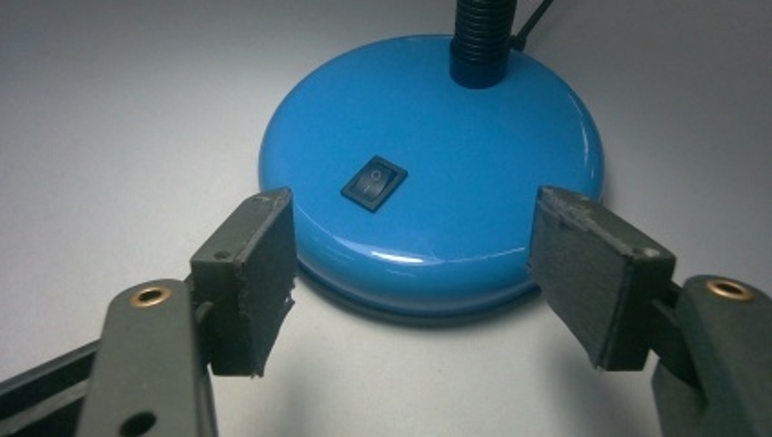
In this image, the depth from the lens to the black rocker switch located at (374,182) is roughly 0.14 m.
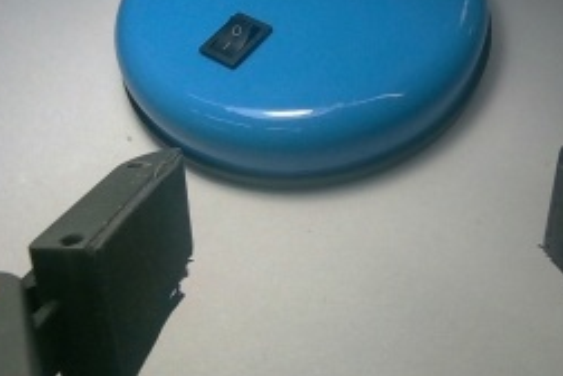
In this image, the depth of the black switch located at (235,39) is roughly 0.16 m.
